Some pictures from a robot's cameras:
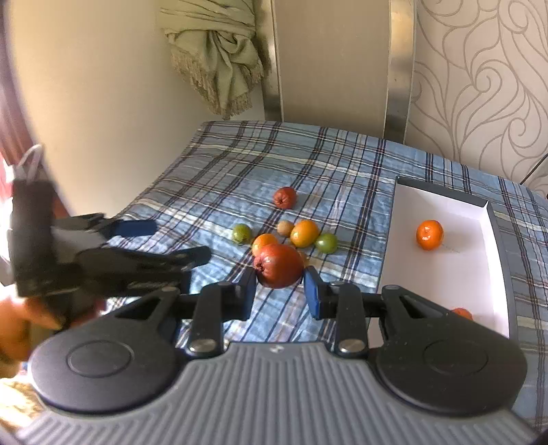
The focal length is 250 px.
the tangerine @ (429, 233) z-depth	281 mm
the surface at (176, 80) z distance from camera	563 mm
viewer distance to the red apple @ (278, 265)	131 mm
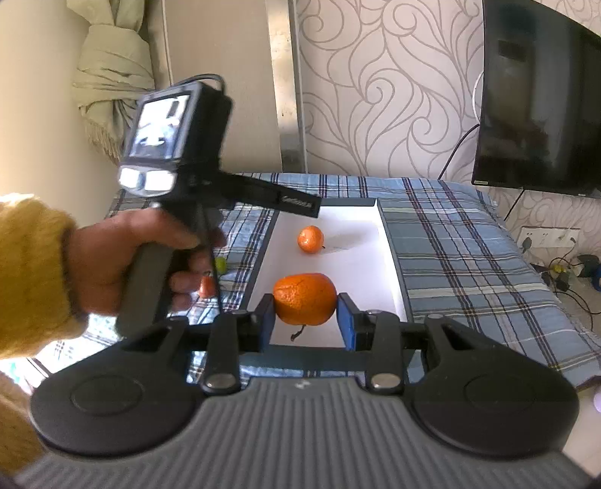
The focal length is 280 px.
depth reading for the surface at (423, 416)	44 mm
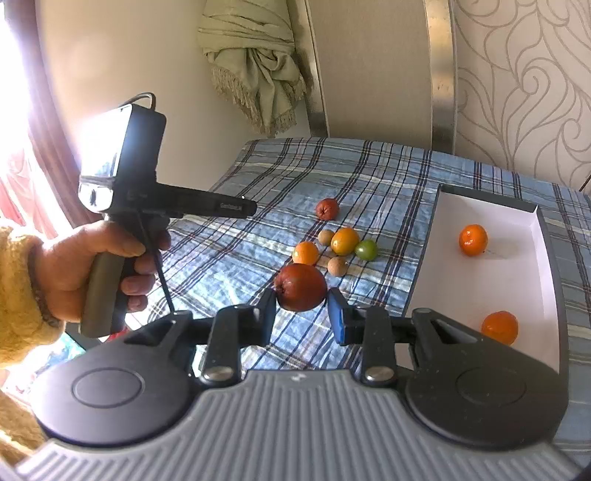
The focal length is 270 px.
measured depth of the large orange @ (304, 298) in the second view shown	132 mm
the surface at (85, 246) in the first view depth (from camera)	161 mm
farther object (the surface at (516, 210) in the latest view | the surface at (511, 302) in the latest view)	The surface at (516, 210) in the latest view
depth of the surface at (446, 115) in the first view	503 mm
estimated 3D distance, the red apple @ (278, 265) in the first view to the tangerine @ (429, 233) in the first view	243 mm
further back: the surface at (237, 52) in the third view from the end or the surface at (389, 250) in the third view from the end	The surface at (237, 52) in the third view from the end
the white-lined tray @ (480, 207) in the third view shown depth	350 mm
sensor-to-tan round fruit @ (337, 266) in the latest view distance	316 mm
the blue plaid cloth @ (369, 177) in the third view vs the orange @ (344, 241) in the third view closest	The orange
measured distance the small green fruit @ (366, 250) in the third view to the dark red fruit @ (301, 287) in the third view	215 mm
